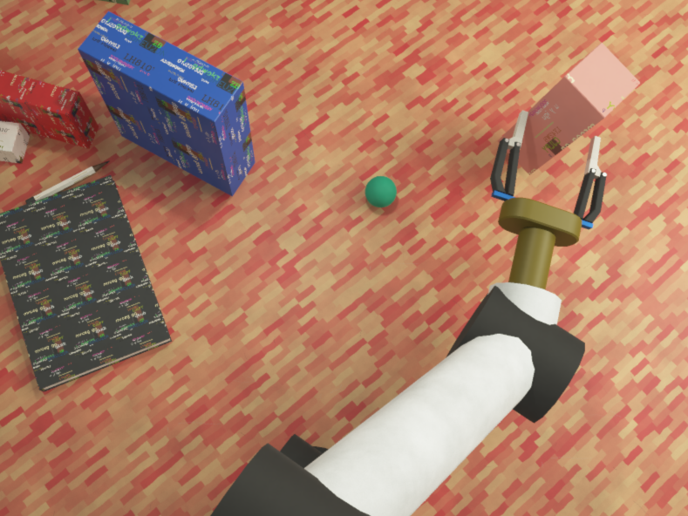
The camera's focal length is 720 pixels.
the spot at 408,173 observed depth ... 100 cm
the pencil @ 66,182 depth value ... 96 cm
distance from camera to the ball @ 380,192 ... 95 cm
range to the box @ 573,107 ... 82 cm
the box @ 573,107 to the spot at 19,161 dist ... 72 cm
lens-to-spot at 193,174 distance ... 98 cm
the ball @ 380,192 distance from the pencil @ 66,182 ... 42 cm
